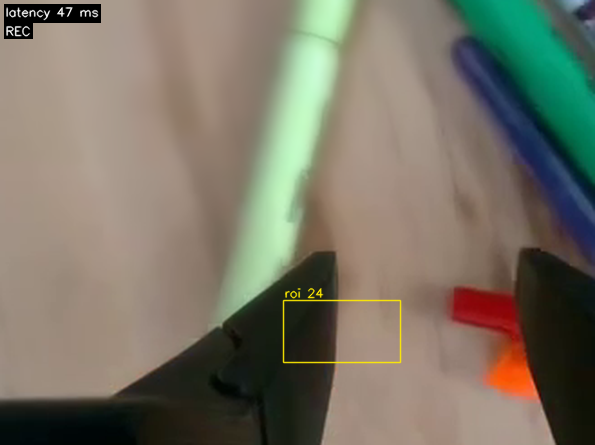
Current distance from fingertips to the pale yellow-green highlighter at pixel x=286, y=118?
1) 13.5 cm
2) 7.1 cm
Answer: 2) 7.1 cm
